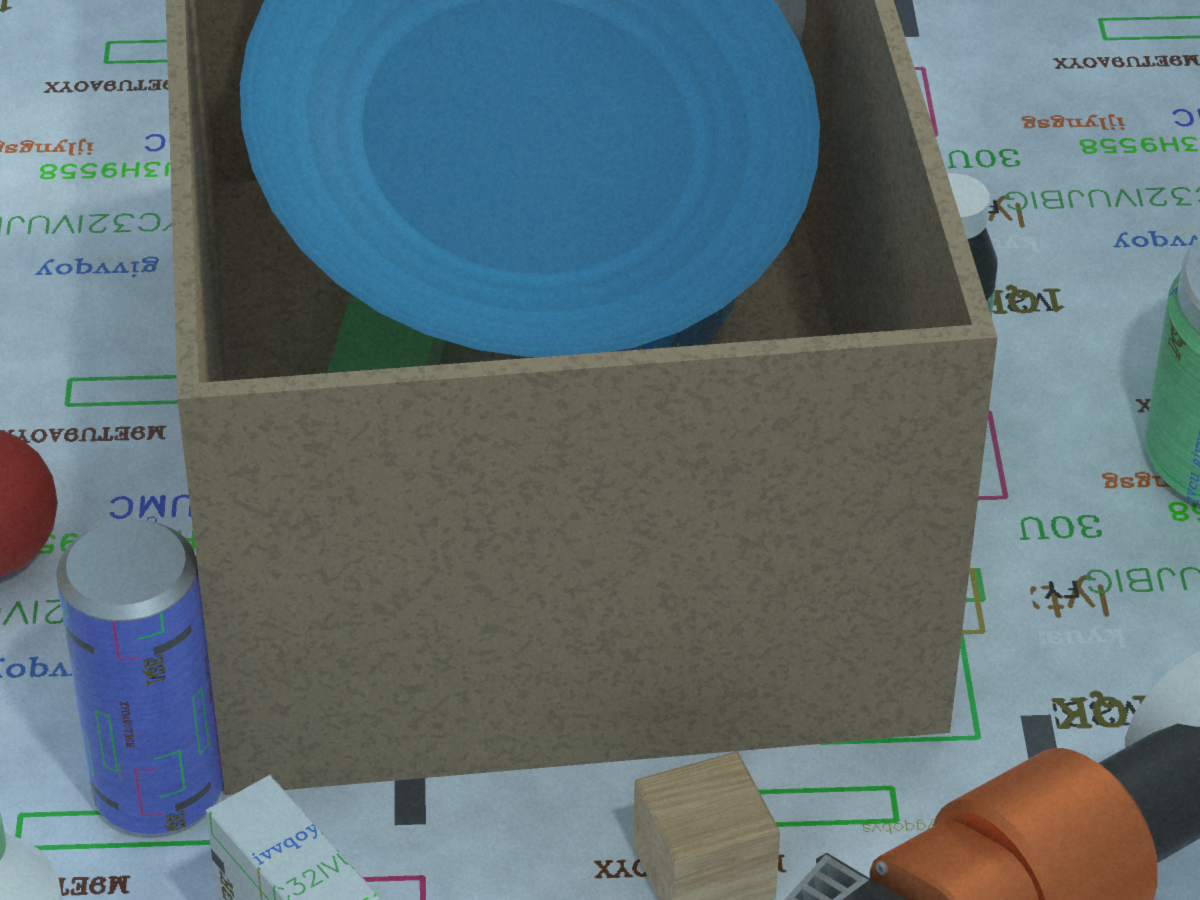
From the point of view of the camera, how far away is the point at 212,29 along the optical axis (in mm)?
1513

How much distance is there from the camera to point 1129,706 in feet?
4.377

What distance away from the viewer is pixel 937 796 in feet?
4.260

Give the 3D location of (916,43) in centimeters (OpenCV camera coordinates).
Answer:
(16.6, -21.3, 166.7)

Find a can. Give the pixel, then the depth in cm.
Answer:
(141, 675), 121.2 cm

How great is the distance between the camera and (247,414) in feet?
3.787

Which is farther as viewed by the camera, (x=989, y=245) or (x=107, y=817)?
(x=989, y=245)

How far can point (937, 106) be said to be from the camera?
1629mm

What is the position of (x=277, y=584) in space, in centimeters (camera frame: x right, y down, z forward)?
(-12.3, 5.1, 121.7)

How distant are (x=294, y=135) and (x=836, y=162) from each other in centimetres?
27.7

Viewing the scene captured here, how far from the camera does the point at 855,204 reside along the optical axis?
1406 mm

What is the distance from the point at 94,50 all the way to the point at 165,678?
0.541 metres

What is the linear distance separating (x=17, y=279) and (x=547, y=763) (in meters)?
0.400

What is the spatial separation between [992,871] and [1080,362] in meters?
0.456

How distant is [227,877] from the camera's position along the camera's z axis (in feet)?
3.926

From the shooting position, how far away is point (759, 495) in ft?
3.981

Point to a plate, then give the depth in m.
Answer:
[533, 159], 1.317 m

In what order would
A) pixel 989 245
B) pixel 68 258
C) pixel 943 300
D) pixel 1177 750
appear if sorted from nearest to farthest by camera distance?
1. pixel 1177 750
2. pixel 943 300
3. pixel 989 245
4. pixel 68 258

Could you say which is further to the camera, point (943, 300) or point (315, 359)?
point (315, 359)
